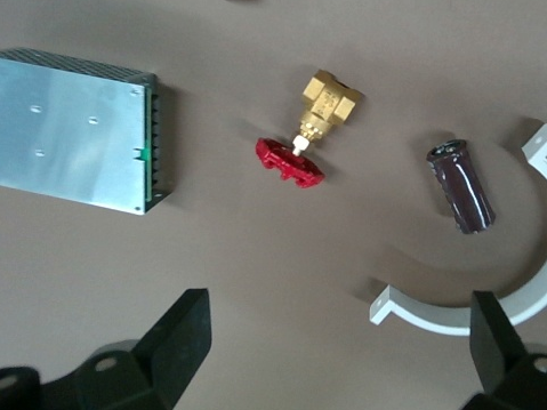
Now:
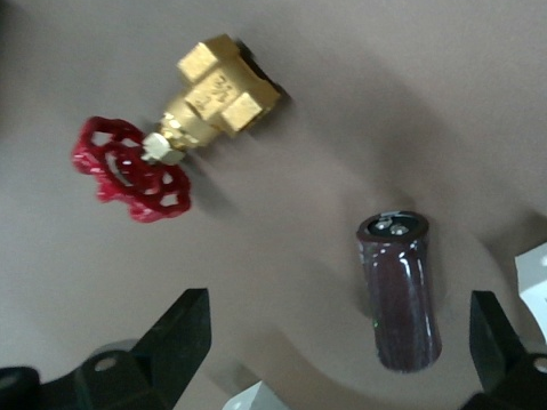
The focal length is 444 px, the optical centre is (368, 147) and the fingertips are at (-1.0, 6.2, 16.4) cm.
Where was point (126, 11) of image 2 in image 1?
[253, 75]
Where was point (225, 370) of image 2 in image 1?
[363, 286]
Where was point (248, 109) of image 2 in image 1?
[348, 105]
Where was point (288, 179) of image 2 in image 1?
[373, 145]
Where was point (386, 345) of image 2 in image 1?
[463, 218]
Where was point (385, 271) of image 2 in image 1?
[449, 172]
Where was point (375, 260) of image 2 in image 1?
[441, 169]
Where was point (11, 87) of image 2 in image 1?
[189, 140]
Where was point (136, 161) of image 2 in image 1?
[290, 156]
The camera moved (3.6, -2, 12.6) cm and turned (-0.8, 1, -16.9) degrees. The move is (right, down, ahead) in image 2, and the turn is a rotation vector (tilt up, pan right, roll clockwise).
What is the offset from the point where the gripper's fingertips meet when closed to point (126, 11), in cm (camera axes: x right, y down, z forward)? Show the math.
Same point in image 1: (253, 75)
Lens distortion: small
With the camera's turn undone = (253, 75) rotated by (0.8, -1, 16.9) degrees = (272, 37)
Parallax in x = 272 - 126 = 146 px
Pixels from centre = 272 - 368 = -96 px
Depth = (focal length × move right - pixels from centre × move ahead) / parallax = (444 × 3.6 - (-96) × 12.6) / 146 = (1598.4 - (-1209.6)) / 146 = 2808 / 146 = 19.2 cm
Right of the camera = (x - centre x) × depth / focal length = (126 - 368) × 19.2 / 444 = -10.5 cm
Down from the camera = (y - centre y) × depth / focal length = (11 - 147) × 19.2 / 444 = -5.9 cm
Offset = (right, down, depth) - fingertips = (-10.5, -5.9, 19.2) - (-1.0, 6.2, 16.4) = (-9.5, -12.1, 2.8) cm
Between the fingers? no
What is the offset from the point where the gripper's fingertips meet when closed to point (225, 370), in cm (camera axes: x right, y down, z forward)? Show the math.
Same point in image 1: (363, 286)
Lens distortion: small
With the camera's turn undone = (363, 286) rotated by (0.8, -1, 16.9) degrees = (316, 271)
Parallax in y = 271 - 370 = -99 px
Pixels from centre = 271 - 147 = 124 px
Depth = (focal length × move down - pixels from centre × move ahead) / parallax = (444 × (-2) - 124 × 12.6) / (-99) = (-888 - 1562.4) / (-99) = -2450.4 / (-99) = 24.8 cm
Right of the camera = (x - centre x) × depth / focal length = (225 - 368) × 24.8 / 444 = -8.0 cm
Down from the camera = (y - centre y) × depth / focal length = (370 - 147) × 24.8 / 444 = 12.5 cm
Offset = (right, down, depth) - fingertips = (-8.0, 12.5, 24.8) - (-1.0, 6.2, 16.4) = (-7.0, 6.3, 8.4) cm
Between the fingers? no
